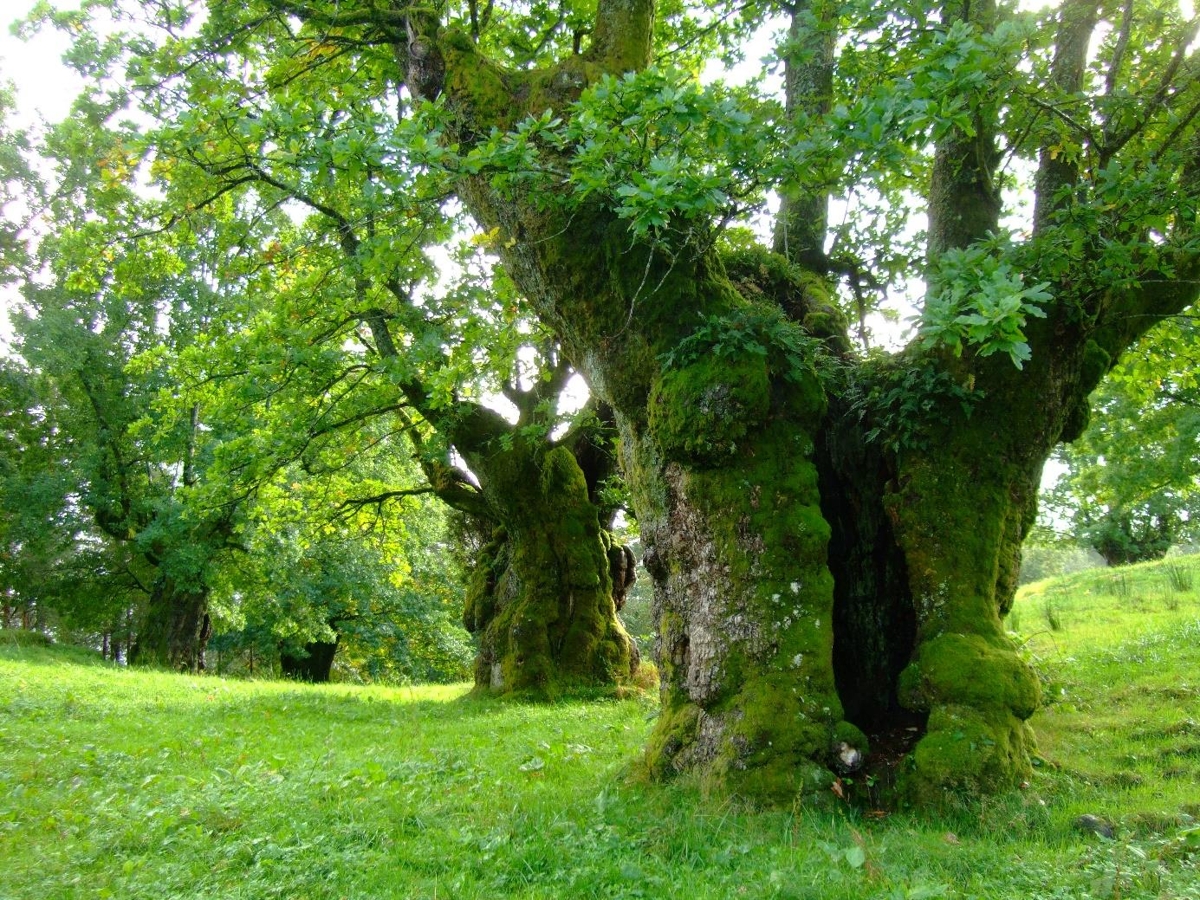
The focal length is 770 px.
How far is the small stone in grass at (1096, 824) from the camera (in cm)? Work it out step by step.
Edge pixels: (1073, 820), (1114, 829)
Real span: about 23.7 cm
Span in pixels = sqrt((1114 - 1073)^2 + (829 - 820)^2) = 42 px
Depth = focal length * real span / span in pixels = 770 * 23.7 / 42 = 434.5 cm
